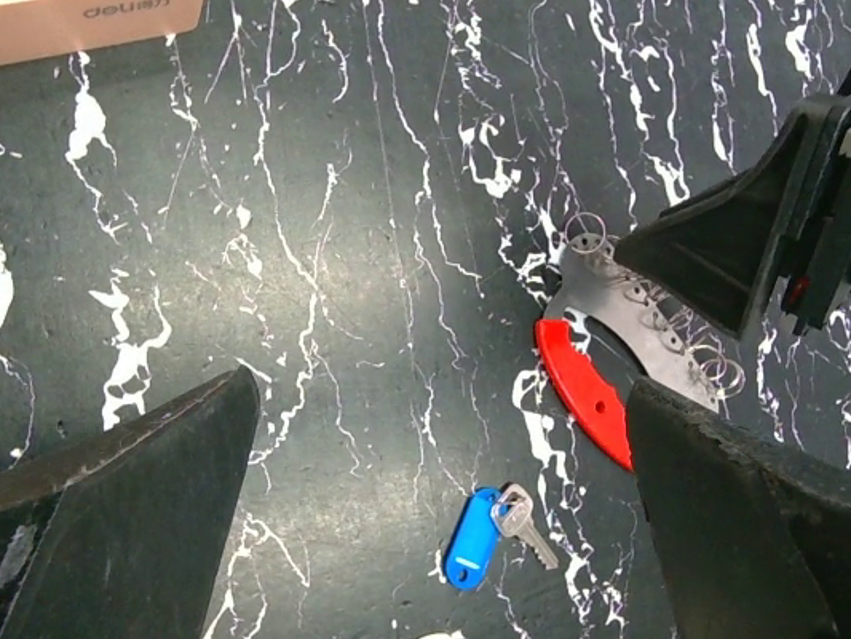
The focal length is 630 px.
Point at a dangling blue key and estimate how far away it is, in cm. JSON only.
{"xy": [476, 537], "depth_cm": 30.1}
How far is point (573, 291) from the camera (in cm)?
34.8
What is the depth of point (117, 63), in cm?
25.3
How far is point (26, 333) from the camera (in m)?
0.230
